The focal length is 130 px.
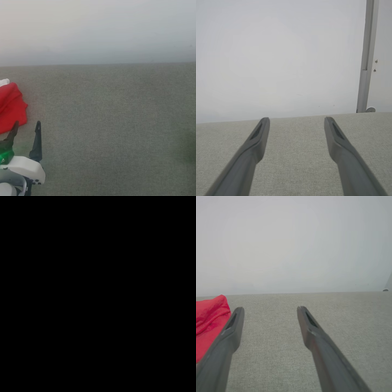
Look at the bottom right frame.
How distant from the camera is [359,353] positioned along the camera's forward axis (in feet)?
0.884

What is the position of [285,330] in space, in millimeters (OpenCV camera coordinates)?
(-18, 80, 301)

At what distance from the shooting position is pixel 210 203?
39.9 centimetres

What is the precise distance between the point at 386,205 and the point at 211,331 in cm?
76.3

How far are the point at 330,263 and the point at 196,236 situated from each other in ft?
1.840

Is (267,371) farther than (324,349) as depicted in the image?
Yes

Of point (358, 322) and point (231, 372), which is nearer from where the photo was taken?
point (231, 372)

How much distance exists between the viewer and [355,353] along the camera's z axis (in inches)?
10.59

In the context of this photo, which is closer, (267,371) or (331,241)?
(267,371)

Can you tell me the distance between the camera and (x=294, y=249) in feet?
1.835

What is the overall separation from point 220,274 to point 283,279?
28.0 centimetres

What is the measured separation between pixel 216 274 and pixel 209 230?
0.582 ft

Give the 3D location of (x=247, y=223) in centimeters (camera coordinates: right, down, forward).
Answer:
(-16.9, -26.1, 46.4)

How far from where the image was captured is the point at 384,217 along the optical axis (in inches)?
23.38

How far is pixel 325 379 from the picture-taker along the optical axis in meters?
0.066

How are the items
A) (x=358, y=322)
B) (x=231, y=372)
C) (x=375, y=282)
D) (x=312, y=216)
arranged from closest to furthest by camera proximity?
(x=231, y=372)
(x=358, y=322)
(x=312, y=216)
(x=375, y=282)

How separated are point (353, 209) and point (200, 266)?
0.650m

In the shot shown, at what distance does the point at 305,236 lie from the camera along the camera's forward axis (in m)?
0.546

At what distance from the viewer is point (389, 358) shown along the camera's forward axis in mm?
269

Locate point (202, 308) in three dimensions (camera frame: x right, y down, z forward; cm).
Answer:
(-19.1, 3.1, 25.5)

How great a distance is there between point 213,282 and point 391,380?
0.621 metres

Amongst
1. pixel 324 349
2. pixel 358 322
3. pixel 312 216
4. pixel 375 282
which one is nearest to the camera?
pixel 324 349

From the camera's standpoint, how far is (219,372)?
0.058 metres
